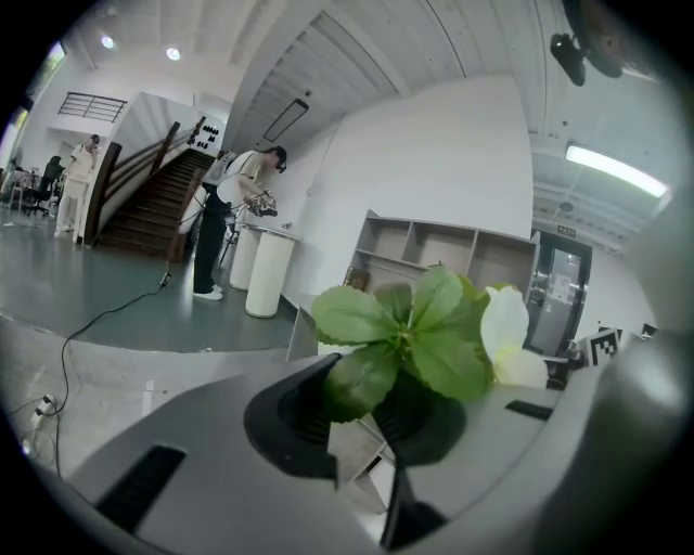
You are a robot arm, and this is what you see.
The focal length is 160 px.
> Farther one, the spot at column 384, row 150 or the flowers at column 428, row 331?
the spot at column 384, row 150
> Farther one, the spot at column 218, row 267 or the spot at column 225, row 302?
the spot at column 218, row 267
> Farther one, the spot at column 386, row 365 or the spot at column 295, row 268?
the spot at column 295, row 268
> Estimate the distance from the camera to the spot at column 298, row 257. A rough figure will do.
~1.7 metres
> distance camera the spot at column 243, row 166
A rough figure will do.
~1.2 metres
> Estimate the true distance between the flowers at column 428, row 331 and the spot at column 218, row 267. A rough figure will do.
~3.0 metres
